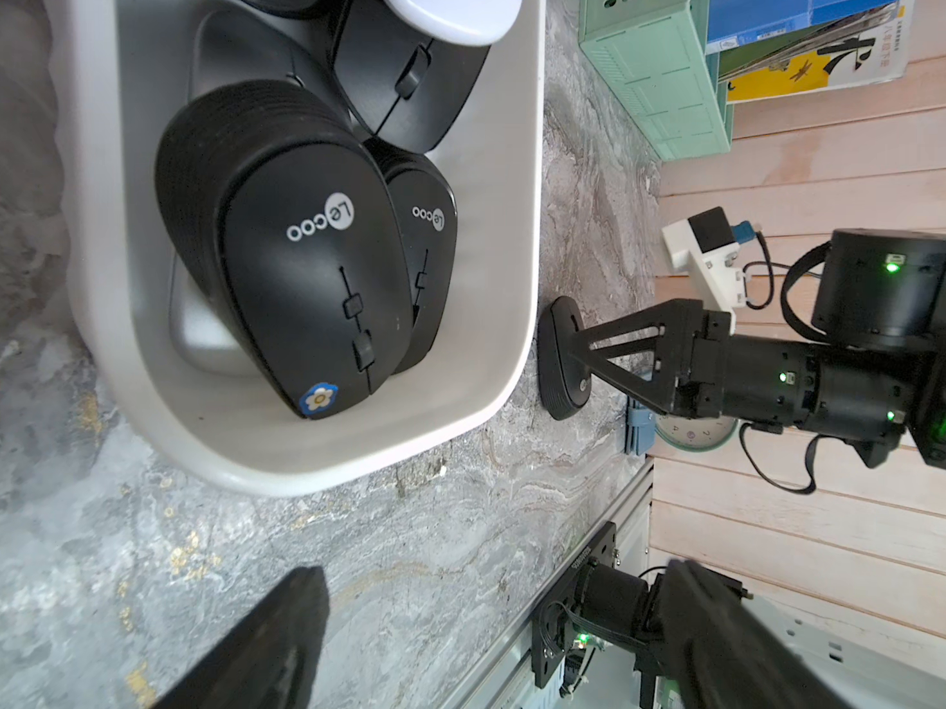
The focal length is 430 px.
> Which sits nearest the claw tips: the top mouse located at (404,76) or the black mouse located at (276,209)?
I'd say the black mouse.
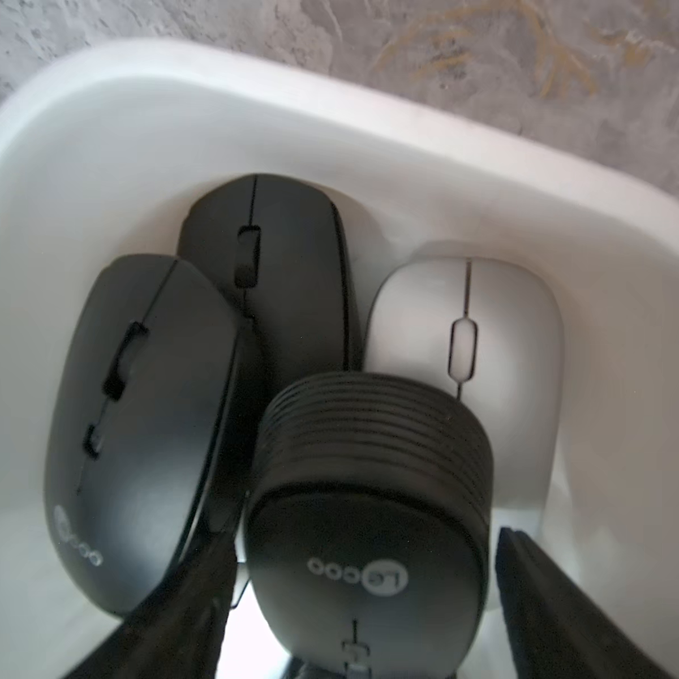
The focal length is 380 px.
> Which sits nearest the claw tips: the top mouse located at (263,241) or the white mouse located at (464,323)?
I'd say the white mouse.
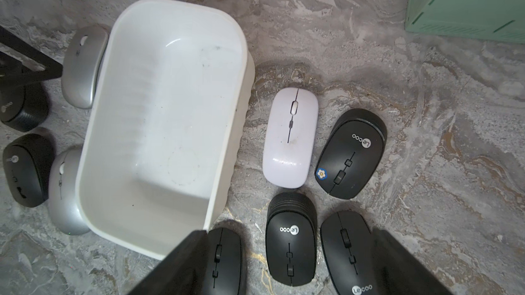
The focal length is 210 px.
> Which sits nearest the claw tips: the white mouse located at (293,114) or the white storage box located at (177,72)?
I'd say the white mouse.
